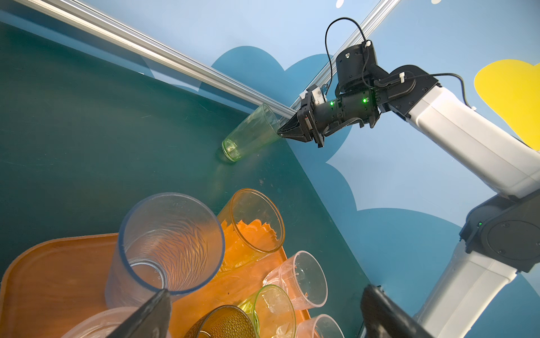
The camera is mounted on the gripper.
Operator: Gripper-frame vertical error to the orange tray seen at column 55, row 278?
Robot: Down: 7.4 cm.
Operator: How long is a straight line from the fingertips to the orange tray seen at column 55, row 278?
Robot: 23.6 cm.
